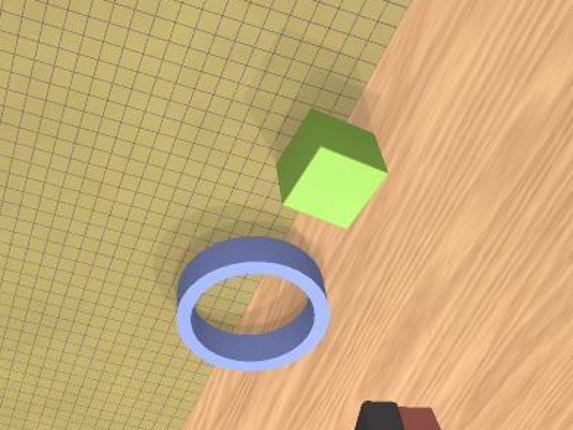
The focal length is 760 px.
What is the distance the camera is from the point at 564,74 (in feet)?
1.37

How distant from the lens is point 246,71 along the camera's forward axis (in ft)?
1.30

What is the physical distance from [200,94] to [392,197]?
0.424ft

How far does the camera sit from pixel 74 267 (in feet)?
1.51

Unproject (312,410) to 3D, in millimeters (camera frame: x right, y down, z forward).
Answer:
(19, 143, 564)

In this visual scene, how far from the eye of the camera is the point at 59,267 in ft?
1.51

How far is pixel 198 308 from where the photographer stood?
19.38 inches

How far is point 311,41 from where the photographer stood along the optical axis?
39.0 centimetres

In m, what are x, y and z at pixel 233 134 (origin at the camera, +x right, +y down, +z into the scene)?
(-0.029, -0.044, 0.416)

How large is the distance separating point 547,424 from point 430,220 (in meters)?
0.22

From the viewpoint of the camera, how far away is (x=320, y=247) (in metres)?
0.47

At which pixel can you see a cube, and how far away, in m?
[330,169], 0.390 m

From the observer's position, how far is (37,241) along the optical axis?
1.464ft
